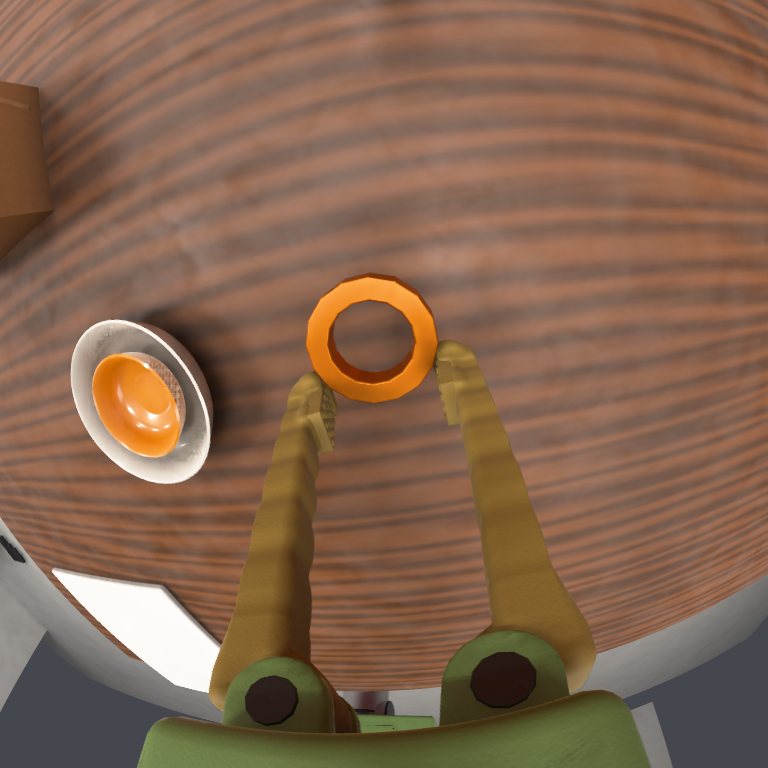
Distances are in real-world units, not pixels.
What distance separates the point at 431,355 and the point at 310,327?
0.053m

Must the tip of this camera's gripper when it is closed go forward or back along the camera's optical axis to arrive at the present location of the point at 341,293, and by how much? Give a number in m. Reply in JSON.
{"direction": "back", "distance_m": 0.024}

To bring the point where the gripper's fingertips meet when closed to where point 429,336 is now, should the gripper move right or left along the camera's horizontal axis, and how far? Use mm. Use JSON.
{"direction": "right", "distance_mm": 19}

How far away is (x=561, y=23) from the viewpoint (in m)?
0.132

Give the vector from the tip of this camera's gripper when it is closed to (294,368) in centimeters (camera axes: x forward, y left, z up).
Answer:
(5.8, 5.6, 0.9)

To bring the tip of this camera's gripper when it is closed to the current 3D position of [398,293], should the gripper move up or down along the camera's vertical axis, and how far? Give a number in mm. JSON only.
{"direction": "up", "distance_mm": 36}

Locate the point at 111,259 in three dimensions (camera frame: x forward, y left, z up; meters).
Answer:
(0.203, 0.188, 0.086)

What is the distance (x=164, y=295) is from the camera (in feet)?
0.702

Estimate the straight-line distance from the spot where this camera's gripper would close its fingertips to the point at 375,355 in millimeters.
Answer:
55

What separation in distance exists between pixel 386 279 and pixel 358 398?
2.14 inches

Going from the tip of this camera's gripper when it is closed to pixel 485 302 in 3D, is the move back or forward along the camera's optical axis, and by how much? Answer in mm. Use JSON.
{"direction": "forward", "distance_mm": 35}

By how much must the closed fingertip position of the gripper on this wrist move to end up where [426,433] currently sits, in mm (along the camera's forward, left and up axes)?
(73, -28, -33)

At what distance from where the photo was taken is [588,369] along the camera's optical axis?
0.222 m

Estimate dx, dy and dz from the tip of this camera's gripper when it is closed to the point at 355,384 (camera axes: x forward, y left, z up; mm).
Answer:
(-8, 12, -1)

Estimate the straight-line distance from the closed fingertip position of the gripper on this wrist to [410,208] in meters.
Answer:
0.097

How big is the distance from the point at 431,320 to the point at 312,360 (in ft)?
0.177

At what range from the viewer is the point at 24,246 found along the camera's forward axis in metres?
0.196

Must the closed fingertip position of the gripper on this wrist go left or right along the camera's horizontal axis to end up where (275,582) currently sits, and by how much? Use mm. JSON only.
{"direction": "left", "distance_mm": 22}

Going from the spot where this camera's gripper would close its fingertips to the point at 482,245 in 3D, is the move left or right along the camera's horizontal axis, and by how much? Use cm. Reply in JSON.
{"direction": "right", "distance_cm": 5.5}

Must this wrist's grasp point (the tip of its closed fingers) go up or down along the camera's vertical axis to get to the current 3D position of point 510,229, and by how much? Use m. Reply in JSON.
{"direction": "up", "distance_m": 0.086}
